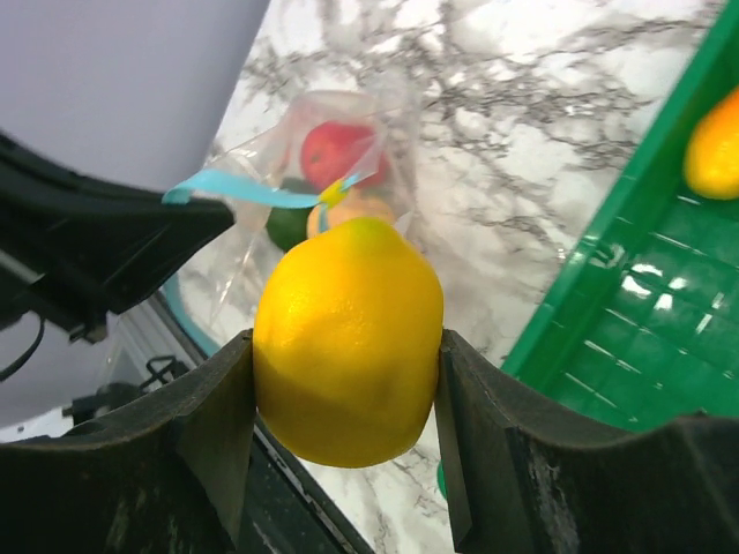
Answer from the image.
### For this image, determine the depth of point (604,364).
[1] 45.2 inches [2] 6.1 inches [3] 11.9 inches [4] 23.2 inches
[3]

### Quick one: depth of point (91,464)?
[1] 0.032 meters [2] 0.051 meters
[2]

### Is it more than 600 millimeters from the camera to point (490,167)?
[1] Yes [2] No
[2]

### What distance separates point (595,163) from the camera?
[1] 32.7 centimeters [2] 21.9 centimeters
[1]

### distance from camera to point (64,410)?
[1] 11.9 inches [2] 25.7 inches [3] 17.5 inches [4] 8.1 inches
[3]

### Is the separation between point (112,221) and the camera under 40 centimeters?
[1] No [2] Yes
[2]

